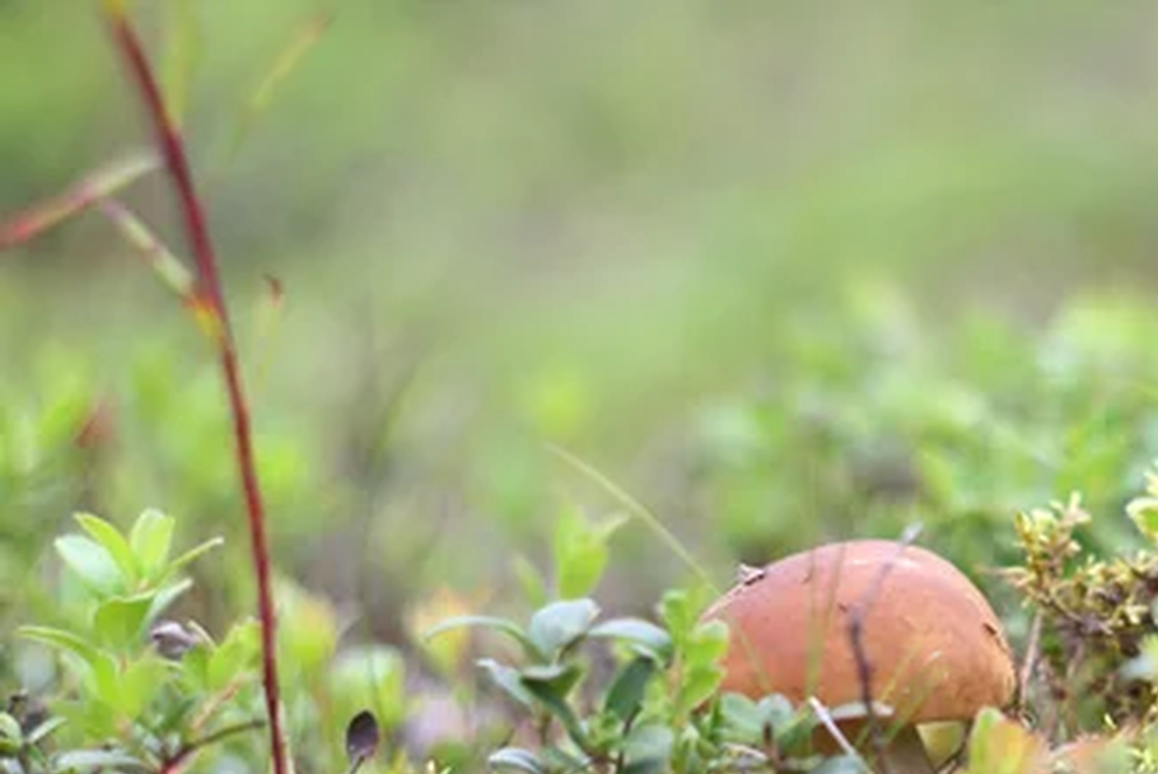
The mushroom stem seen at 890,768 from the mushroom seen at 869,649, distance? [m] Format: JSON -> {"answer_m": 0.025}
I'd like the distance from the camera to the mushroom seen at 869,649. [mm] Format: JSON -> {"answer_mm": 663}
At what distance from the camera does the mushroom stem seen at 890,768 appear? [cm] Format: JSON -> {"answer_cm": 66.6}
